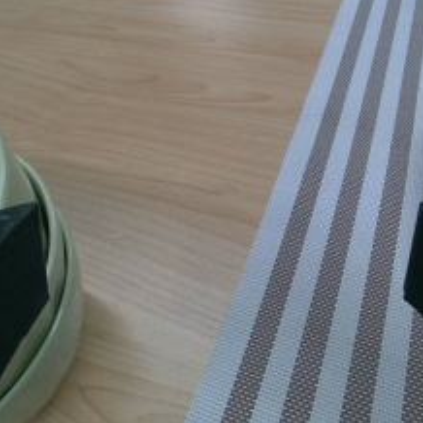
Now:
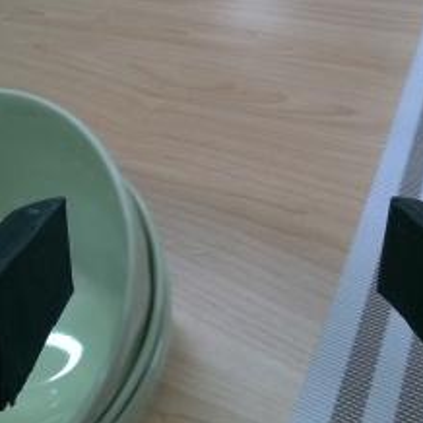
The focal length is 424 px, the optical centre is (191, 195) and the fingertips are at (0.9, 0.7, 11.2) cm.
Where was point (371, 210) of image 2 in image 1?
[280, 187]
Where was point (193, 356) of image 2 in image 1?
[111, 332]
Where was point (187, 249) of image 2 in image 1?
[109, 233]
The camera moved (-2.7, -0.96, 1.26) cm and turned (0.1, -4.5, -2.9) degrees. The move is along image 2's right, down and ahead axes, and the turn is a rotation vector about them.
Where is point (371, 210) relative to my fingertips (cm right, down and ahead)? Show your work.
Match in image 1: (280, 187)
Lens distortion: small
Without the rotation = (280, 187) rotated by (-0.1, 4.5, 2.9) degrees = (316, 193)
Shift in x = 316 - 371 = -55 px
Pixels from centre = 316 - 191 = 125 px
Depth = (focal length * move right - pixels from centre * move ahead) / shift = (424 * (-2.7) - 125 * 1.26) / (-55) = (-1144.8 - 157.5) / (-55) = -1302.3 / (-55) = 23.7 cm
Right of the camera = (x - centre x) * depth / focal length = (371 - 191) * 23.7 / 424 = 10.1 cm
Down from the camera = (y - centre y) * depth / focal length = (210 - 195) * 23.7 / 424 = 0.8 cm
Offset = (right, down, depth) - fingertips = (10.1, 0.8, 23.7) - (0.9, 0.7, 11.2) = (9.2, 0.1, 12.5) cm
Would closing now pinch that exact spot? no
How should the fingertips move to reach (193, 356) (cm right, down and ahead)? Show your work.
Match in image 1: (111, 332)
Lens distortion: small
Without the rotation = (111, 332) rotated by (-0.1, 4.5, 2.9) degrees = (138, 328)
Shift in x = 138 - 193 = -55 px
Pixels from centre = 138 - 191 = -53 px
Depth = (focal length * move right - pixels from centre * move ahead) / shift = (424 * (-2.7) - (-53) * 1.26) / (-55) = (-1144.8 - (-66.78)) / (-55) = -1078.02 / (-55) = 19.6 cm
Right of the camera = (x - centre x) * depth / focal length = (193 - 191) * 19.6 / 424 = 0.1 cm
Down from the camera = (y - centre y) * depth / focal length = (356 - 195) * 19.6 / 424 = 7.4 cm
Offset = (right, down, depth) - fingertips = (0.1, 7.4, 19.6) - (0.9, 0.7, 11.2) = (-0.8, 6.7, 8.4) cm
Would closing now pinch that exact spot? no
